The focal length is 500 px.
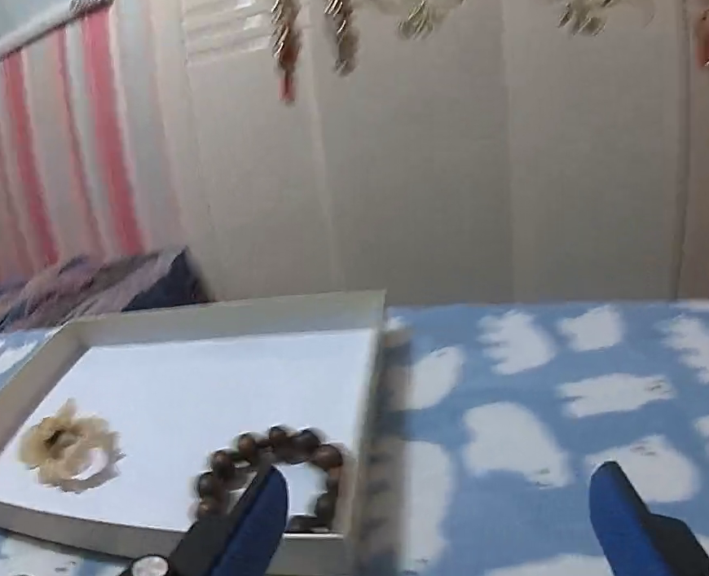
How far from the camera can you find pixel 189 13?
3.325 ft

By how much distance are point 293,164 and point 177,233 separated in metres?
0.980

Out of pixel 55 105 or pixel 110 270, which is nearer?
pixel 110 270

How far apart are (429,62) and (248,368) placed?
2.713 ft

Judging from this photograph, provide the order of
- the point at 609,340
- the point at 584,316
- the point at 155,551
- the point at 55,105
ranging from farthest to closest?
the point at 55,105, the point at 584,316, the point at 609,340, the point at 155,551

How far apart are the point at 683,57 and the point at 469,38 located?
47.2 cm

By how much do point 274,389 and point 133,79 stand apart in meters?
1.801

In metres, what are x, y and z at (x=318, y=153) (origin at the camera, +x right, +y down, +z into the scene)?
(-0.086, -0.300, 1.094)

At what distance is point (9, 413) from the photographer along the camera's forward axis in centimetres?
35.4

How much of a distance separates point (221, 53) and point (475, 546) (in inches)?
44.23

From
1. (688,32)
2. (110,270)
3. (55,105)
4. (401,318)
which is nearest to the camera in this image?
(401,318)

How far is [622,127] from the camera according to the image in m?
0.931

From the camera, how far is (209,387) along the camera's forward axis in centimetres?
37.4

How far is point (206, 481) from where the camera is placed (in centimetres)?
25.7

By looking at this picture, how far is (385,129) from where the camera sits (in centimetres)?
104.5

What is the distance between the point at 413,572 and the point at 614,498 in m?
0.149

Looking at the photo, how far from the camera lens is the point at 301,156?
1104 mm

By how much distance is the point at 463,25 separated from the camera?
93.0 cm

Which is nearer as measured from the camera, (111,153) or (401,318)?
(401,318)

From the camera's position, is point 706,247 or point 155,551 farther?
point 706,247

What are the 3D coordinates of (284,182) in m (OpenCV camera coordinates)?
(-0.164, -0.242, 1.137)

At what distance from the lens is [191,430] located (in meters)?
0.328

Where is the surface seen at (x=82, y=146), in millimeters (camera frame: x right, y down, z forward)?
(-1164, -610, 1841)
